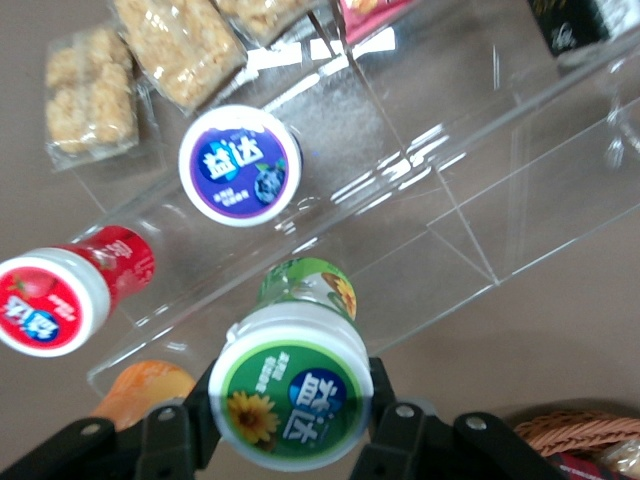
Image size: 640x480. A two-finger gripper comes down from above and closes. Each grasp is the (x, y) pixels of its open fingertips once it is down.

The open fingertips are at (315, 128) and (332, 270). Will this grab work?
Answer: No

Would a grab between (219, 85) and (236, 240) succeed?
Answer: Yes

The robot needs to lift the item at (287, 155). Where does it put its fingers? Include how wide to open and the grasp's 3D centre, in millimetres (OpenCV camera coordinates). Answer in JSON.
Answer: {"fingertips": [[235, 89], [267, 235]], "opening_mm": 77, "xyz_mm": [-38, -40, 204]}

